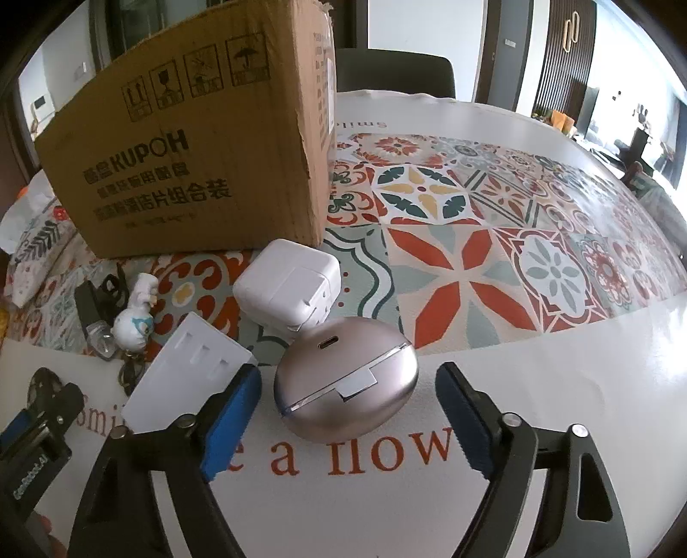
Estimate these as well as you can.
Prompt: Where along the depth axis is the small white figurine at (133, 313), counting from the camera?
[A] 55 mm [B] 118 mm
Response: [B] 118 mm

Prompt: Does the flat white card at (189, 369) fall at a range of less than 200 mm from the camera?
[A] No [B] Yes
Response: [B] Yes

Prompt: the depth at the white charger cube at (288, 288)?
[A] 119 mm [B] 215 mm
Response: [A] 119 mm

